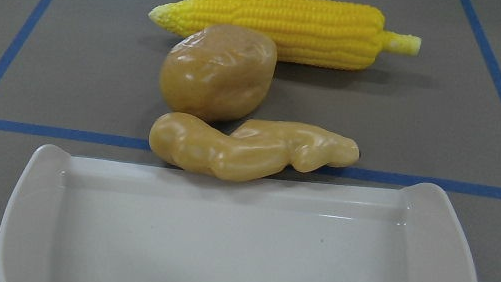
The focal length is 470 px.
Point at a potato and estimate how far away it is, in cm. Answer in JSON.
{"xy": [217, 73], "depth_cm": 29.5}
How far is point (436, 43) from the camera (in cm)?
40.3
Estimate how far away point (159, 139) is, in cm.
29.1
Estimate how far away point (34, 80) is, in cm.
36.0
